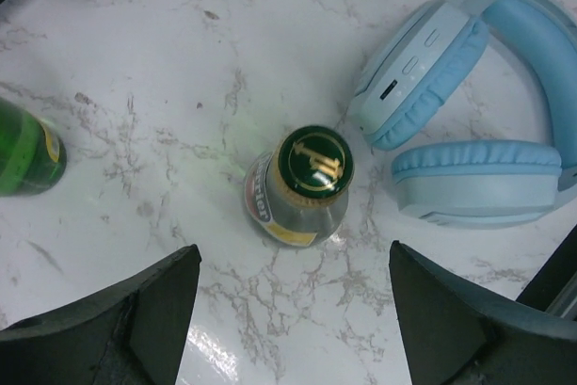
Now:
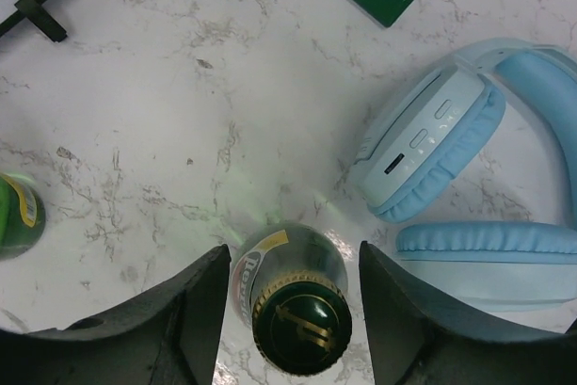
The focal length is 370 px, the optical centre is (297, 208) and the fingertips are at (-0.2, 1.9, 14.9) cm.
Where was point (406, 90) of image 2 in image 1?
[399, 27]
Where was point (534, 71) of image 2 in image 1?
[518, 14]
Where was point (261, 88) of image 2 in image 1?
[264, 38]
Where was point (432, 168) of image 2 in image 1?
[423, 93]
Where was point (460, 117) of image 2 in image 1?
[448, 45]
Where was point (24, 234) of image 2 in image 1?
[47, 171]
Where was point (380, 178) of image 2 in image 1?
[376, 104]
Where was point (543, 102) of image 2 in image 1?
[526, 45]
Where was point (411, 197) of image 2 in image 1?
[405, 120]
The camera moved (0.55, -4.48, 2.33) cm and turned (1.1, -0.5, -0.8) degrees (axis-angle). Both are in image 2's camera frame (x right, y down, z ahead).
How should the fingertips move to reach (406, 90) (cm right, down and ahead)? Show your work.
Same point in image 1: (399, 27)
Lens distortion: small
Without the rotation = (399, 27) rotated by (-1.1, 0.5, 0.8) degrees = (404, 37)
Disparity in y = 37 - 90 = -53 px
Pixels from centre = 37 - 208 = -171 px
Depth = (focal length * move down - pixels from centre * move ahead) / disparity = (370 * (-4.48) - (-171) * 2.33) / (-53) = (-1657.6 - (-398.43)) / (-53) = -1259.17 / (-53) = 23.8 cm
Right of the camera = (x - centre x) * depth / focal length = (406 - 297) * 23.8 / 370 = 7.0 cm
Down from the camera = (y - centre y) * depth / focal length = (90 - 208) * 23.8 / 370 = -7.6 cm
Offset = (right, down, depth) - fingertips = (7.0, -7.6, 23.8) - (-0.2, 1.9, 14.9) = (7.2, -9.5, 8.9) cm
Between the fingers? no
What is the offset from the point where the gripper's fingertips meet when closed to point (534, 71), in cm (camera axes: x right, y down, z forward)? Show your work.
Same point in image 1: (518, 14)
Lens distortion: small
Without the rotation = (518, 14) rotated by (-1.1, 0.5, 0.8) degrees = (523, 25)
Disparity in y = 25 - 71 = -46 px
Pixels from centre = 25 - 208 = -183 px
Depth = (focal length * move down - pixels from centre * move ahead) / disparity = (370 * (-4.48) - (-183) * 2.33) / (-46) = (-1657.6 - (-426.39)) / (-46) = -1231.21 / (-46) = 26.8 cm
Right of the camera: about 17.5 cm
Down from the camera: about -10.1 cm
Offset = (right, down, depth) - fingertips = (17.5, -10.1, 26.8) - (-0.2, 1.9, 14.9) = (17.7, -12.0, 11.9) cm
Between the fingers? no
